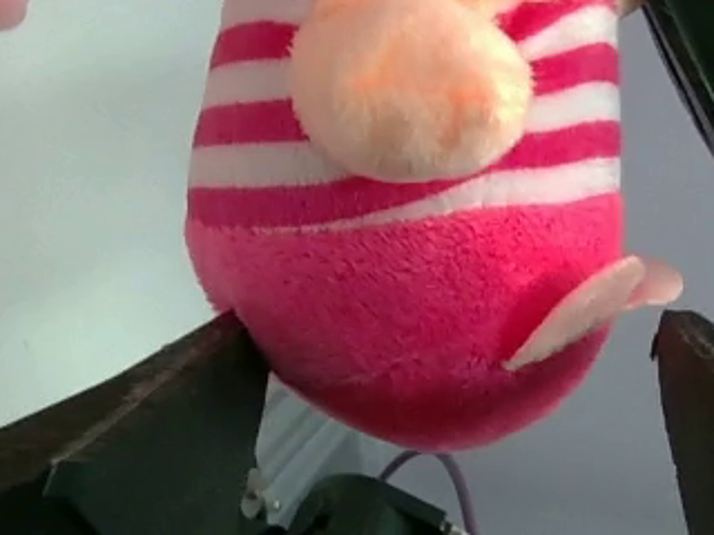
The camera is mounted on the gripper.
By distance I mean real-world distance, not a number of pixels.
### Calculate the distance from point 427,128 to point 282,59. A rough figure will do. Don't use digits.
One inch

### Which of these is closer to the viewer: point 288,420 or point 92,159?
Point 92,159

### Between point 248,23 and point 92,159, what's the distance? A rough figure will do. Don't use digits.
Fourteen inches

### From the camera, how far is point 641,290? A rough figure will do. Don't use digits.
Five inches

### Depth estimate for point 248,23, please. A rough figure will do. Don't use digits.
Five inches

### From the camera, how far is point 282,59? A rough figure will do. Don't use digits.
Five inches

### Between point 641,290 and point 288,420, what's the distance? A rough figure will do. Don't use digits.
Twenty inches

